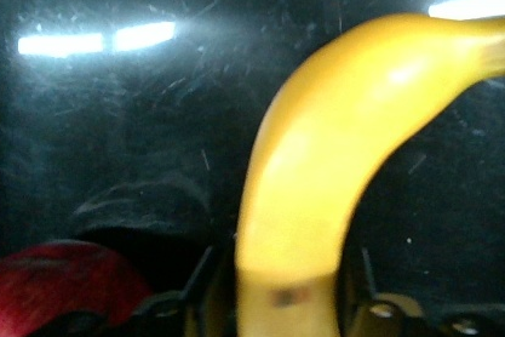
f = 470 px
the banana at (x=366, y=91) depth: 12.5 centimeters
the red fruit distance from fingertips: 7.5 centimeters
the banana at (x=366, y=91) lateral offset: 2.4 centimeters to the right
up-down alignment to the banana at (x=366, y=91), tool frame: 7.1 centimeters up
